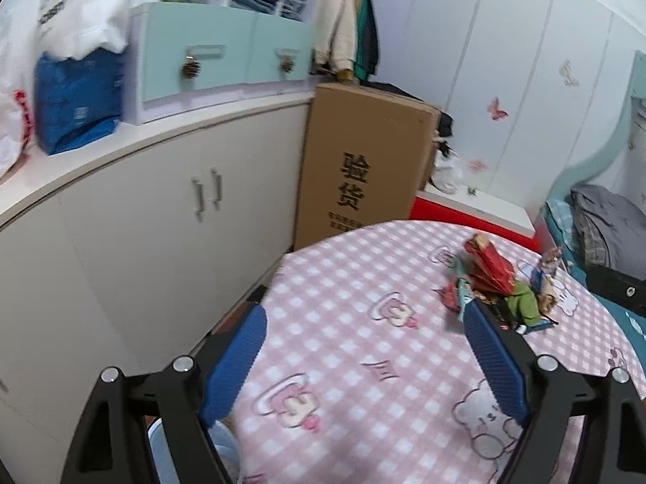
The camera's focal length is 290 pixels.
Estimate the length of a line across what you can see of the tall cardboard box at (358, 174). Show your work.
Actual size ≈ 45.2 cm
Edges: (303, 161), (418, 188)
Apparent size = sqrt((418 - 303)^2 + (188 - 161)^2) = 118 px
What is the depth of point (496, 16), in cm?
110.8
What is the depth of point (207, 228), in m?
0.715
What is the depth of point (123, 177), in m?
0.400
